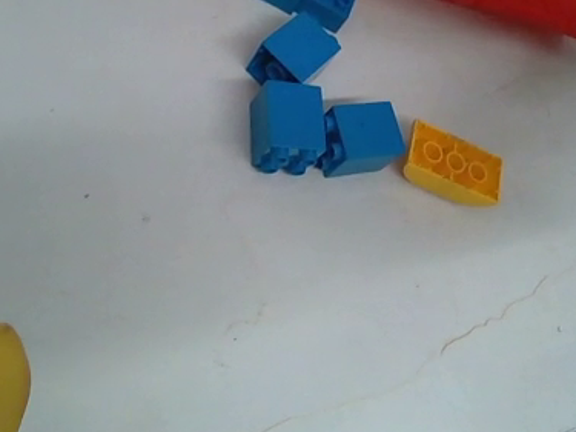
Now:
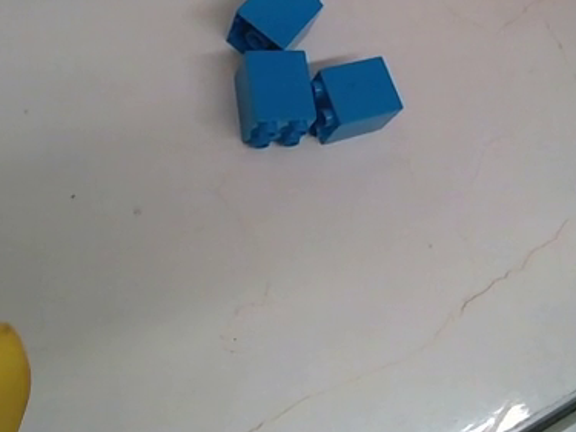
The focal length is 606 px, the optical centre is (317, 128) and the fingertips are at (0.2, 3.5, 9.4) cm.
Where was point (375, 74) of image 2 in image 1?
[383, 116]
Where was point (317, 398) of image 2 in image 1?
[297, 421]
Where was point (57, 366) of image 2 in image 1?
[52, 368]
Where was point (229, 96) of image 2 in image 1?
[244, 121]
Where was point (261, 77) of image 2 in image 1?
[279, 105]
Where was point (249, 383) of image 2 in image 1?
[235, 399]
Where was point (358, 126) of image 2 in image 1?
[362, 164]
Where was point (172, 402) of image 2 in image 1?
[160, 410]
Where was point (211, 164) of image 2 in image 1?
[221, 182]
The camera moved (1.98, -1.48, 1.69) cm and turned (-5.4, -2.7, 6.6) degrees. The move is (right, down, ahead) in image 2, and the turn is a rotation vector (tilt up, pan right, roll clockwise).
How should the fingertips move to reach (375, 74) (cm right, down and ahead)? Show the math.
In image 1: (383, 116)
Lens distortion: small
Without the rotation = (383, 116) rotated by (5.4, 2.7, -6.6) degrees = (407, 49)
Disparity in x = 407 - 375 = 32 px
Pixels from centre = 407 - 317 = 90 px
Depth = (focal length · move right - pixels from centre · move ahead) / disparity = (606 · 1.98 - 90 · 1.69) / 32 = (1199.88 - 152.1) / 32 = 1047.78 / 32 = 32.7 cm
Right of the camera = (x - centre x) · depth / focal length = (375 - 317) · 32.7 / 606 = 3.1 cm
Down from the camera = (y - centre y) · depth / focal length = (74 - 128) · 32.7 / 606 = -2.9 cm
Offset = (right, down, depth) - fingertips = (3.1, -2.9, 32.7) - (0.2, 3.5, 9.4) = (2.9, -6.4, 23.3) cm
Between the fingers? no
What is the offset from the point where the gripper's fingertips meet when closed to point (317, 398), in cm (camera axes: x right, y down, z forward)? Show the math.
In image 1: (297, 421)
Lens distortion: small
Without the rotation = (297, 421) rotated by (5.4, 2.7, -6.6) degrees = (355, 352)
Disparity in y = 352 - 398 = -46 px
Pixels from centre = 352 - 128 = 224 px
Depth = (focal length · move down - pixels from centre · move ahead) / disparity = (606 · (-1.48) - 224 · 1.69) / (-46) = (-896.88 - 378.56) / (-46) = -1275.44 / (-46) = 27.7 cm
Right of the camera = (x - centre x) · depth / focal length = (317 - 317) · 27.7 / 606 = 0.0 cm
Down from the camera = (y - centre y) · depth / focal length = (398 - 128) · 27.7 / 606 = 12.3 cm
Offset = (right, down, depth) - fingertips = (0.0, 12.3, 27.7) - (0.2, 3.5, 9.4) = (-0.2, 8.8, 18.3) cm
Between the fingers? no
